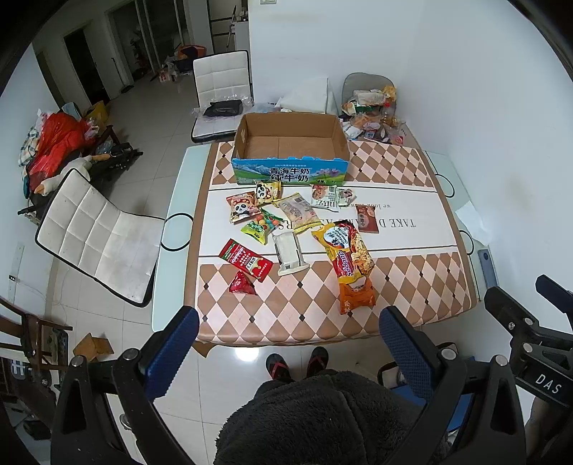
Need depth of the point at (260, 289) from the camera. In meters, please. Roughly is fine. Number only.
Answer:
0.53
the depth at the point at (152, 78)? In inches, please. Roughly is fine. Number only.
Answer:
103
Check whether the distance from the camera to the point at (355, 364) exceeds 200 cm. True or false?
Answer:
False
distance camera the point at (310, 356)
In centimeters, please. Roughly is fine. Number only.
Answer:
110
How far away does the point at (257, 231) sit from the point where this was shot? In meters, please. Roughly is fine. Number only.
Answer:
0.59
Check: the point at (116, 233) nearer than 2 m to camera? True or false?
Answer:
True
